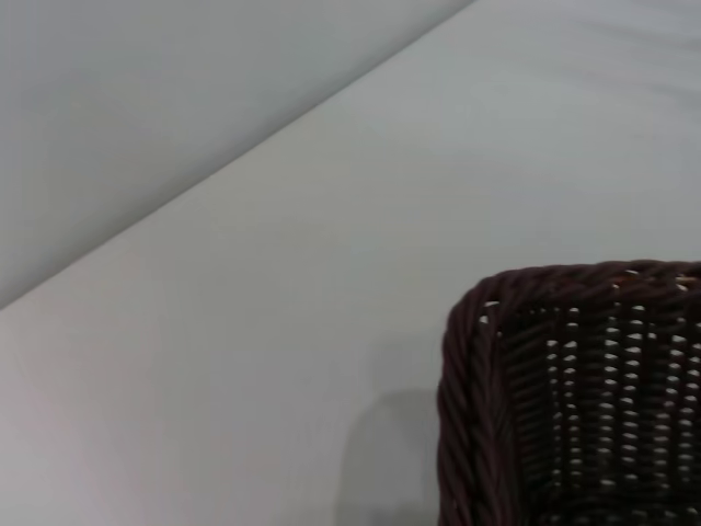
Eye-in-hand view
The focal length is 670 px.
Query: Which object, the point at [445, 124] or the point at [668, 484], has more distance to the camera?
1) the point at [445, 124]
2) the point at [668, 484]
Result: 1
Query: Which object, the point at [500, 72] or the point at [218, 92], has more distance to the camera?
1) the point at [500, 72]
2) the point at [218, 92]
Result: 1
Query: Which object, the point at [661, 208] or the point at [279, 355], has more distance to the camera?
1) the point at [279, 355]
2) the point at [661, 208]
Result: 2
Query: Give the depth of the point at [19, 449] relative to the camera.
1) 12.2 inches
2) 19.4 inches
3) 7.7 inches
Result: 1
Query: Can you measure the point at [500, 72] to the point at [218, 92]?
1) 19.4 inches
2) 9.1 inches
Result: 2
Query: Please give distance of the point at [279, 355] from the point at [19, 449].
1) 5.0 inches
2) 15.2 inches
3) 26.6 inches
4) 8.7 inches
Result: 1
